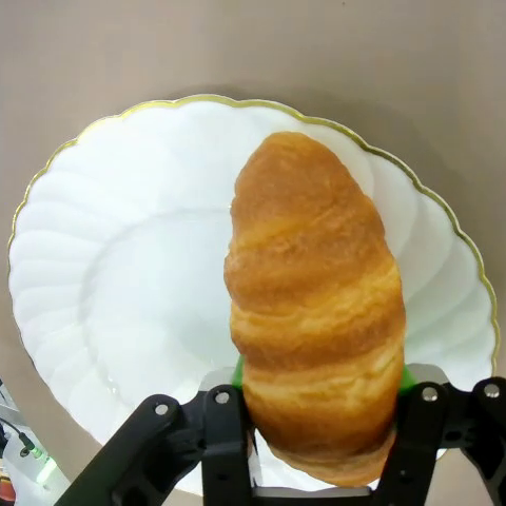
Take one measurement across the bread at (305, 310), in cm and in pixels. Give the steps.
Real size ≈ 4.7 cm
Edge pixels: (231, 319), (402, 299)
Apparent size = sqrt((402 - 231)^2 + (319 - 299)^2) = 172 px
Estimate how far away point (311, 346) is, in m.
0.093
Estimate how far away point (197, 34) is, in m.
0.106
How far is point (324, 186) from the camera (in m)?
0.094
